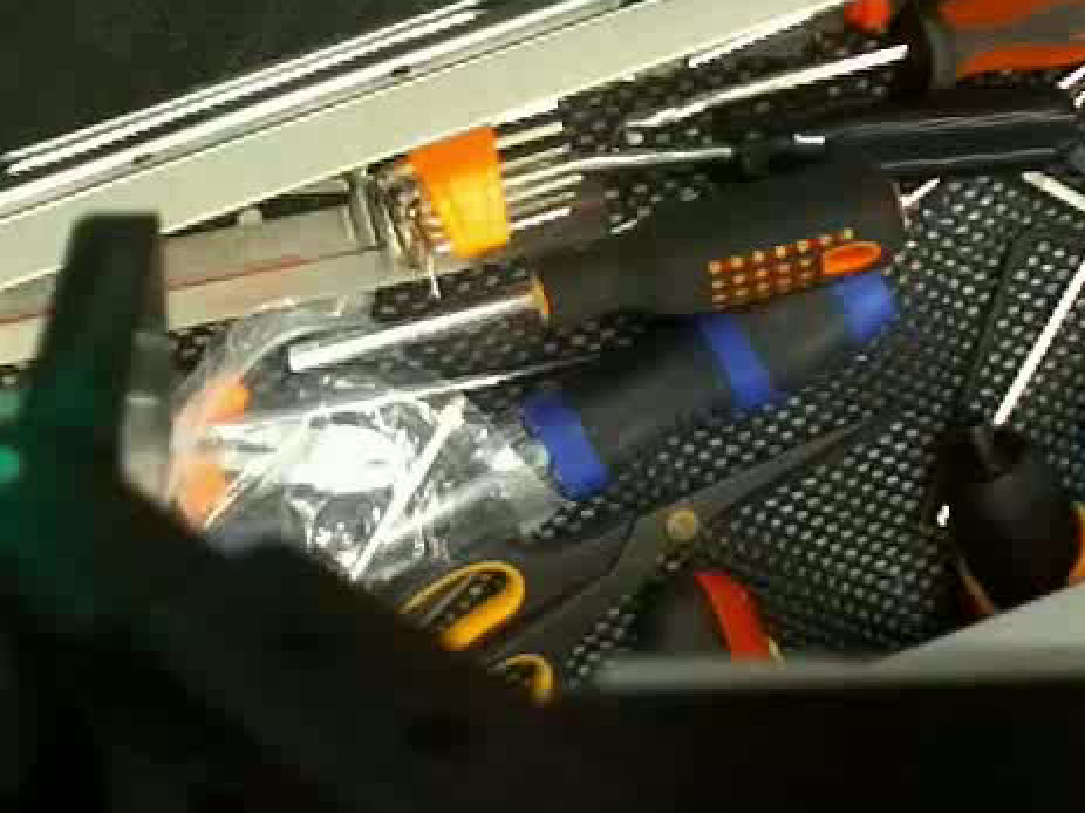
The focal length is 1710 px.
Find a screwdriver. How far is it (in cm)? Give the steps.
Position in the image: (774, 235)
Opposite edges: (296, 346), (901, 207)
Apparent size = √((901 - 296)² + (346 - 207)²) = 621 px
Real size ≈ 17.2 cm
Depth = focal length × real size / apparent size = 1710 × 17.2 / 621 = 47.4 cm
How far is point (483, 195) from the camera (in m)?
0.476
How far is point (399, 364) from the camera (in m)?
0.494
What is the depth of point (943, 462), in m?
0.545
